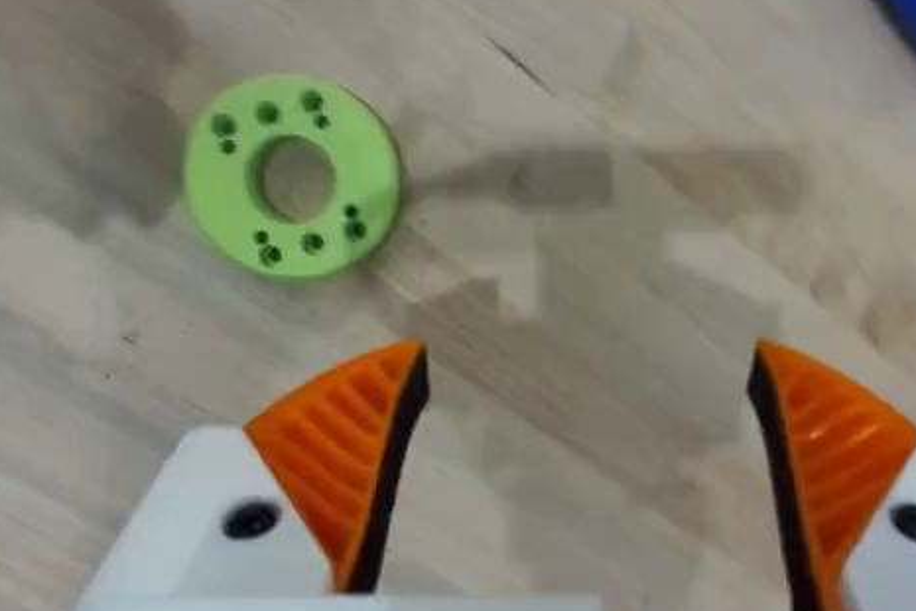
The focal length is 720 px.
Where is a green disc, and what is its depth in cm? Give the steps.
Pixel: (278, 109)
Endpoints: (186, 176), (398, 176)
Span in pixels = 398 - 186 = 212 px
Physical span ≈ 9.0 cm
Distance = focal length · physical span / span in pixels = 720 · 9.0 / 212 = 30.6 cm
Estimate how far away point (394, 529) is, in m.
0.36
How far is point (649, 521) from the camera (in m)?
0.38
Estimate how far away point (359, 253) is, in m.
0.32
